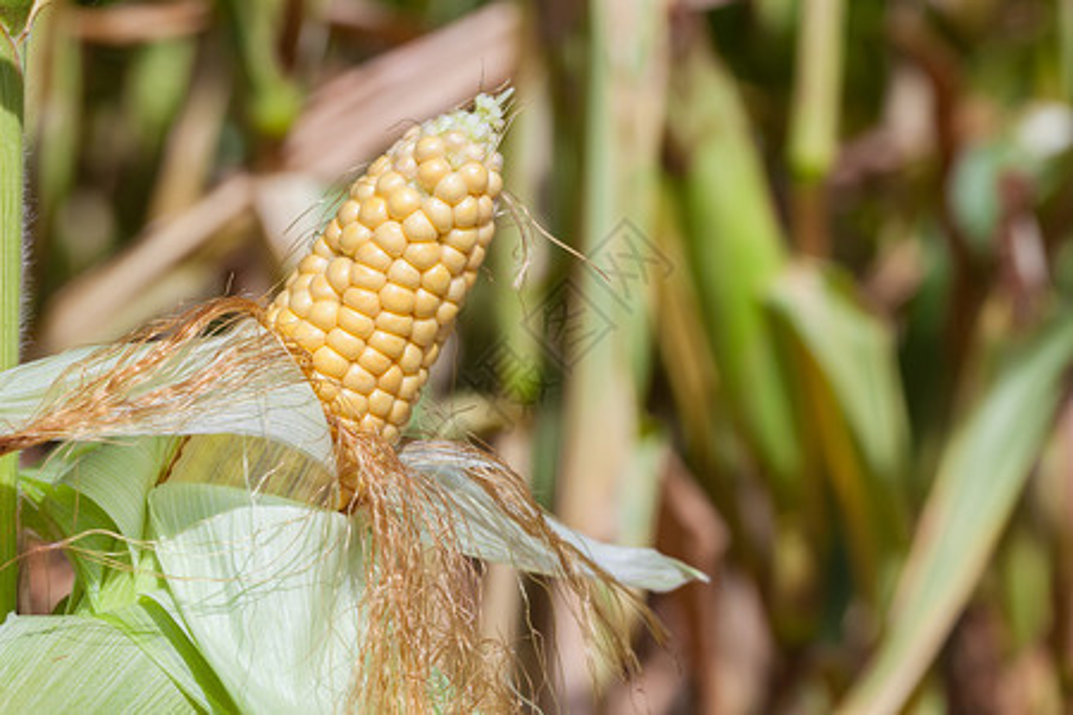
Query: Edge to edge, how wide is the corn cob? Reply in plain English.
Result: Roughly 4.7cm.
Query: For my lab report, what is the width of the green leaf located at (x=850, y=406)? Reply in plain English.
Result: I'd say 5.9cm.
Query: Tell me the distance from the viewpoint to the green leaf located at (x=850, y=406). Reply in plain English.
Result: Approximately 114.0cm.
